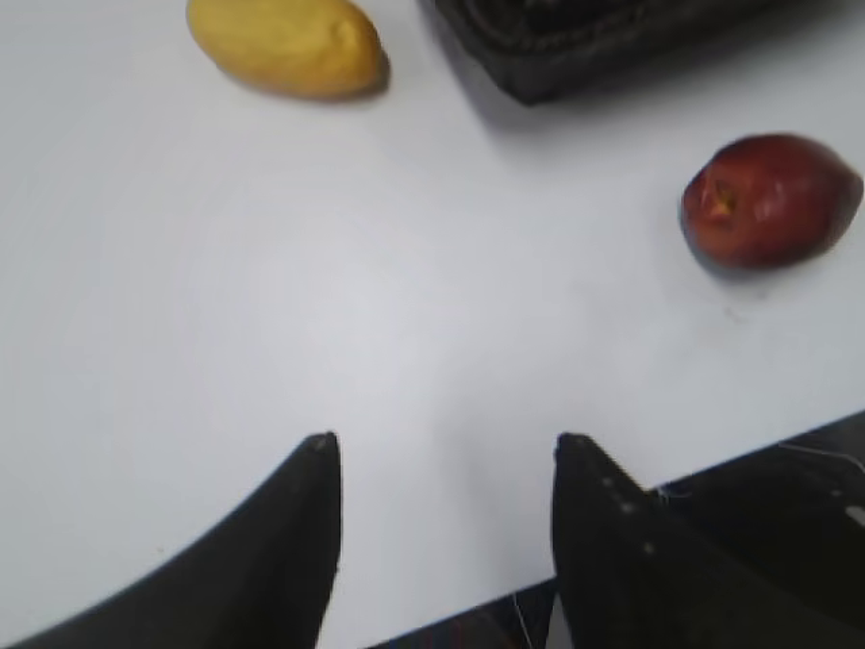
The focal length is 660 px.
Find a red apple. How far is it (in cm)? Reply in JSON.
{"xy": [769, 199], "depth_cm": 33.6}
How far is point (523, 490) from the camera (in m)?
0.373
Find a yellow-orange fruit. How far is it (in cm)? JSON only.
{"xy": [287, 45], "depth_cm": 38.8}
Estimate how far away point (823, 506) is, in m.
0.807
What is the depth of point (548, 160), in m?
0.413
